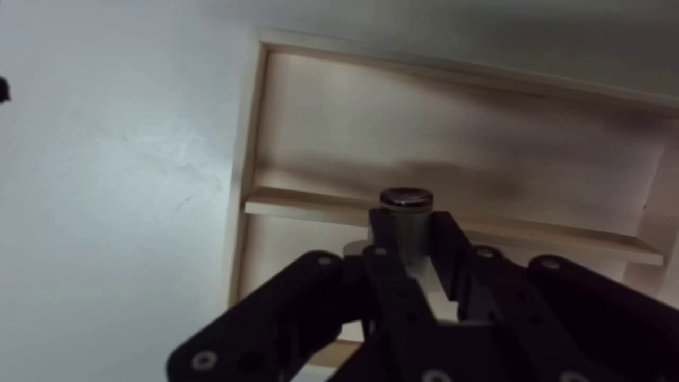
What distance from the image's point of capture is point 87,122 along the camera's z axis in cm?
21.3

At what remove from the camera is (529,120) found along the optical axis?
232 millimetres

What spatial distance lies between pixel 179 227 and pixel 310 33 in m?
0.133

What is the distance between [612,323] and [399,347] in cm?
6.4

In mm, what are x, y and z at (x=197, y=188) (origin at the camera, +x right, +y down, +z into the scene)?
(-83, -2, 224)

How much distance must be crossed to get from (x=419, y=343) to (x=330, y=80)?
16.7 cm

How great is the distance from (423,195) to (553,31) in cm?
13.5

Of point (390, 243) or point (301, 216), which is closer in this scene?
point (390, 243)

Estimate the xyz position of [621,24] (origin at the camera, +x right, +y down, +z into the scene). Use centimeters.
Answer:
(15.9, -9.6, 22.1)

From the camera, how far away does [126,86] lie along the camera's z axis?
0.210 meters

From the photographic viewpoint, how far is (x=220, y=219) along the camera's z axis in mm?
229

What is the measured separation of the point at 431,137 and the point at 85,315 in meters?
0.234

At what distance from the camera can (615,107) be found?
231 millimetres

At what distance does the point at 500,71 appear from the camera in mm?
215

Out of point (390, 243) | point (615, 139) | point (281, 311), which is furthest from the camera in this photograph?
point (615, 139)

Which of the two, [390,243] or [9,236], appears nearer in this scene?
[390,243]

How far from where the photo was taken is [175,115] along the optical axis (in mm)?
215

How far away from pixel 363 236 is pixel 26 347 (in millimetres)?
216

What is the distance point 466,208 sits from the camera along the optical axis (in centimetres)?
24.0

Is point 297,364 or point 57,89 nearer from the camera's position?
point 297,364

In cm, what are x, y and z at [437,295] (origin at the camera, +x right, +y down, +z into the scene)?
(4.6, 4.9, 18.6)

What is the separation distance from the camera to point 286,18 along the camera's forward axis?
0.684 feet

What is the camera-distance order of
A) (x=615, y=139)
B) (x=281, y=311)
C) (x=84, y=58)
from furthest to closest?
(x=615, y=139)
(x=84, y=58)
(x=281, y=311)
